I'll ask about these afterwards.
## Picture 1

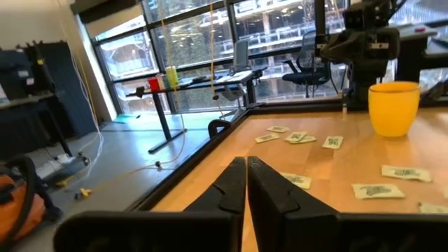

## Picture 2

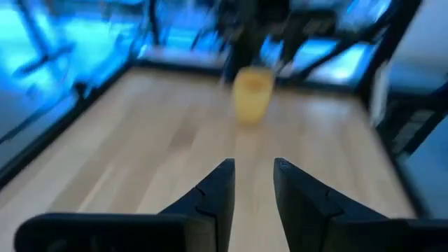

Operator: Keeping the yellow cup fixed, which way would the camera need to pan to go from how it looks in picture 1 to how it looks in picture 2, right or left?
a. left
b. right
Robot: b
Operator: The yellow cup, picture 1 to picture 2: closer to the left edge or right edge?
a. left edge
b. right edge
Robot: a
